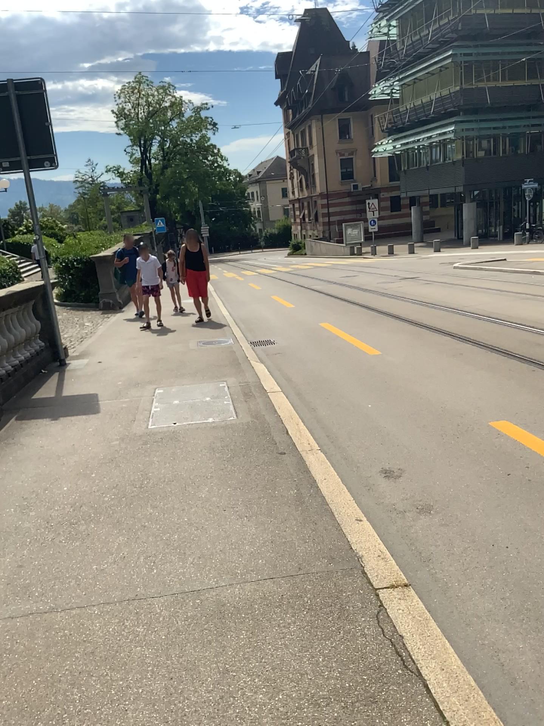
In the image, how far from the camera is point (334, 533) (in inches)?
116

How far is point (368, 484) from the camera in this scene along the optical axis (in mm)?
3740

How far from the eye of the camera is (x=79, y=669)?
84.1 inches

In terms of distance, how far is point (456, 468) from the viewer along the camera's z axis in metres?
3.86

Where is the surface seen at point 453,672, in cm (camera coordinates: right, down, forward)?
(60, 105, 201)

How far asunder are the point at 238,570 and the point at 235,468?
1246 millimetres

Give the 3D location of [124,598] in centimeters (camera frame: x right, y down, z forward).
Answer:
(-61, 102, 254)

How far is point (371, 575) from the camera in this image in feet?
8.39

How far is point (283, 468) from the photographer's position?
383 cm

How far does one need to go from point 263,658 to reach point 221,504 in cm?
131

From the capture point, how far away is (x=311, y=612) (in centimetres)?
234

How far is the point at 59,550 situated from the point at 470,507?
2154mm

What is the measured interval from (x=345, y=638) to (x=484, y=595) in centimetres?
68

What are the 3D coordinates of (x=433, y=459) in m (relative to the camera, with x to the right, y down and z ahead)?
(1.08, 0.69, 4.02)

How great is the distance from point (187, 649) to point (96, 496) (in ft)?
5.34

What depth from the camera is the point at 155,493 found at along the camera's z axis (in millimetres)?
3602

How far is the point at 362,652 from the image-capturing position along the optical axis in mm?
2113
